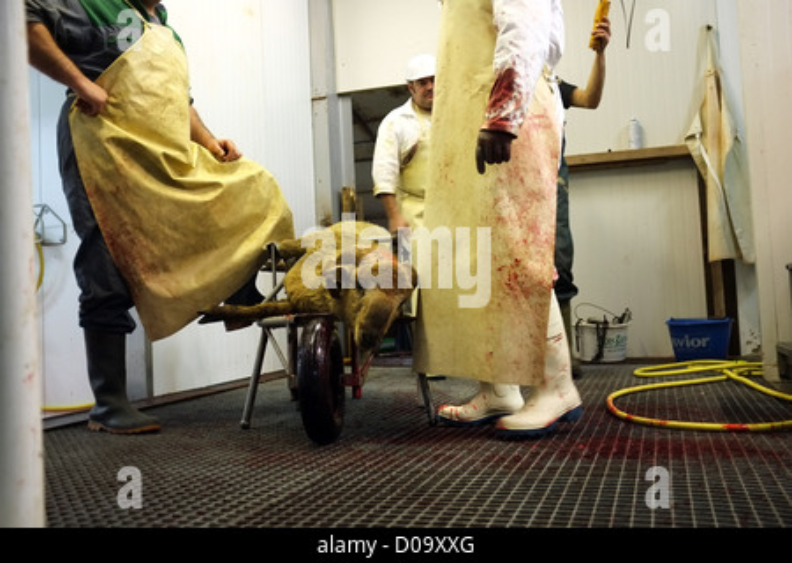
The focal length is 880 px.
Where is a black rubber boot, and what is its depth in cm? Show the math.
Location: (111, 386)
Opposite edges: (97, 331), (125, 433)
Apparent size = sqrt((125 - 97)**2 + (433 - 331)**2) = 106 px
Physical size ~ 34.2 cm
Distance = focal length * physical size / apparent size = 880 * 34.2 / 106 = 283.9 cm
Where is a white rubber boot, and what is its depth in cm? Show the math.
Location: (548, 391)
Opposite edges: (532, 437), (555, 298)
Apparent size = sqrt((555 - 532)**2 + (437 - 298)**2) = 141 px
Physical size ~ 41.4 cm
Distance = focal length * physical size / apparent size = 880 * 41.4 / 141 = 258.4 cm
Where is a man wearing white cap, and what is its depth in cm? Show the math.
Location: (405, 150)
Opposite edges: (393, 231), (419, 55)
Apparent size = sqrt((419 - 393)**2 + (231 - 55)**2) = 178 px
Physical size ~ 75.7 cm
Distance = focal length * physical size / apparent size = 880 * 75.7 / 178 = 374.2 cm
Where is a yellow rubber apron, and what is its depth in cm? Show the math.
Location: (169, 190)
Opposite edges: (124, 57), (212, 303)
Apparent size = sqrt((212 - 124)**2 + (303 - 57)**2) = 261 px
Physical size ~ 83.2 cm
Distance = focal length * physical size / apparent size = 880 * 83.2 / 261 = 280.5 cm
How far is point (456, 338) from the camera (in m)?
2.562
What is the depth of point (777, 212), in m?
3.317
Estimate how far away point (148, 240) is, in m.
2.759
